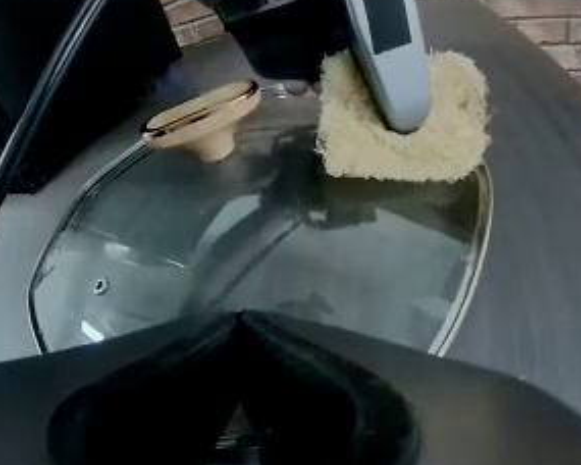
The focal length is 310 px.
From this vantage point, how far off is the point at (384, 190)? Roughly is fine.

18 centimetres

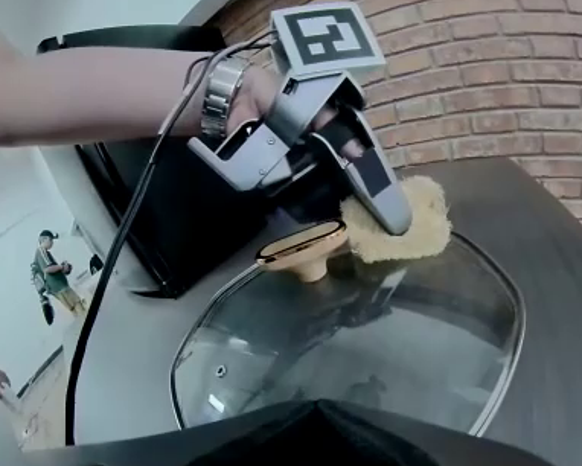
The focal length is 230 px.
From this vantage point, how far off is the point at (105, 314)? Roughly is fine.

46 centimetres

